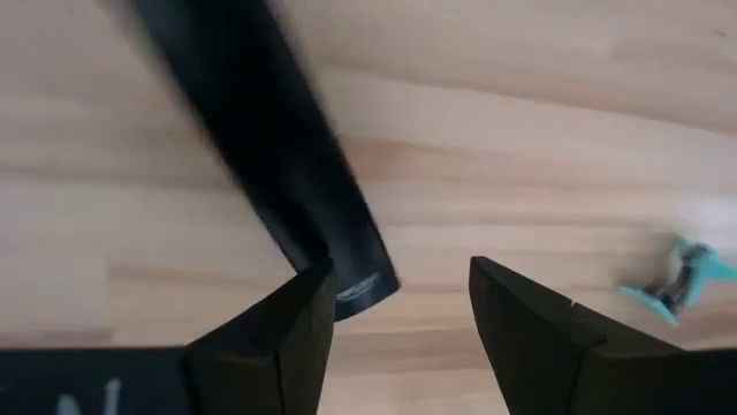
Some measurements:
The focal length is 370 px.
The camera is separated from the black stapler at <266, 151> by 10.4 cm.
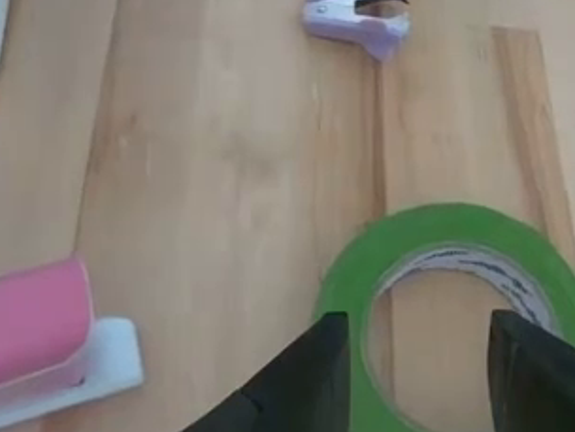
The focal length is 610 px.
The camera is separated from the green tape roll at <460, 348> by 26.1 cm.
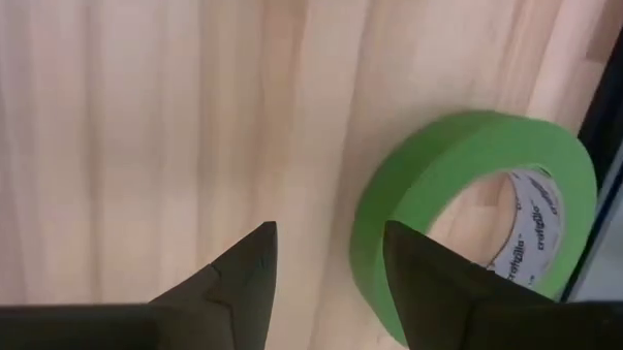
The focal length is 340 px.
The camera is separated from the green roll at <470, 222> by 17.6 cm.
